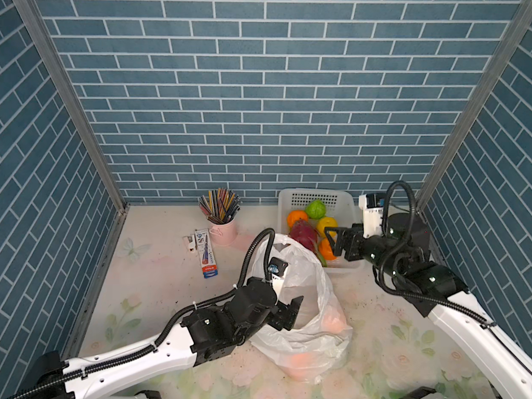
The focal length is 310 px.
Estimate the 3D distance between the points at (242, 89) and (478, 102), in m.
0.703
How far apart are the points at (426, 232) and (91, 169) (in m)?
1.032
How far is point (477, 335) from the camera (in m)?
0.461
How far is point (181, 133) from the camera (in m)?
1.029
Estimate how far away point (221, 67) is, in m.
0.870
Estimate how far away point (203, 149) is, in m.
1.075
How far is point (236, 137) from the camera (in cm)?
104.4
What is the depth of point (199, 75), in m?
0.885
